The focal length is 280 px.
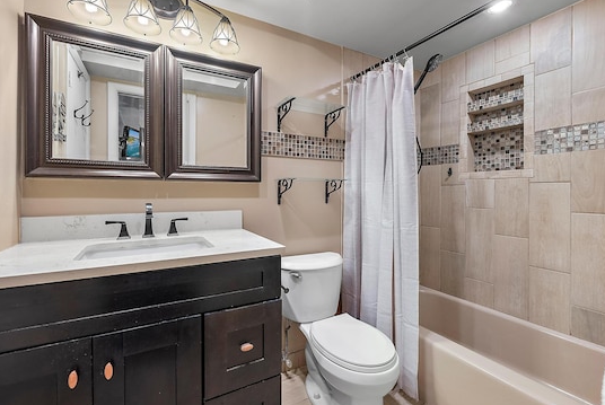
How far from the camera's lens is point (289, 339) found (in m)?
1.89

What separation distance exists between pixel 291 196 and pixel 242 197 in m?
0.35

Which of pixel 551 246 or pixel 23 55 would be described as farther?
pixel 551 246

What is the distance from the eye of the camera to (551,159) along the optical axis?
1747 millimetres

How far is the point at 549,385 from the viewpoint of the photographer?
1686 mm

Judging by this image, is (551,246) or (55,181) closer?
(55,181)

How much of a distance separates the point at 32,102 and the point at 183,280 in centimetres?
104

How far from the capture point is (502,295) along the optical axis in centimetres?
198

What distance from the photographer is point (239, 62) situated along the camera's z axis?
62.4 inches

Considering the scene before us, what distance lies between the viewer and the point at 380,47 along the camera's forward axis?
6.75ft

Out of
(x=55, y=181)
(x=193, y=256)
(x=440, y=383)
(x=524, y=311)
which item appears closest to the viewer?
(x=193, y=256)

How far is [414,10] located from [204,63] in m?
1.27

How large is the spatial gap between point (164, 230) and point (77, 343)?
0.68 m

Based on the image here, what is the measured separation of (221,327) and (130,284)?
0.37 metres

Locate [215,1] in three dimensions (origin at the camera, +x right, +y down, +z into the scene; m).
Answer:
(-0.50, -1.14, 1.50)

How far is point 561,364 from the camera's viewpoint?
1671mm

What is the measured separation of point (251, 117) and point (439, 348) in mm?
1672

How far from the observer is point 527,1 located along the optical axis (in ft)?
5.19

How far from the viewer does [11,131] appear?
1060 mm

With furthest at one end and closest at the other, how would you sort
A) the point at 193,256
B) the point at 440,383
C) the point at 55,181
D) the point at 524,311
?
1. the point at 524,311
2. the point at 440,383
3. the point at 55,181
4. the point at 193,256

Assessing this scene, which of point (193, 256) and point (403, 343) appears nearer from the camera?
point (193, 256)

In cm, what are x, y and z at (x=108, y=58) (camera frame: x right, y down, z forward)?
(-96, -72, 128)

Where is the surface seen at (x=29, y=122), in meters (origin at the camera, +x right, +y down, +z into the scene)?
(-1.19, -0.35, 1.11)
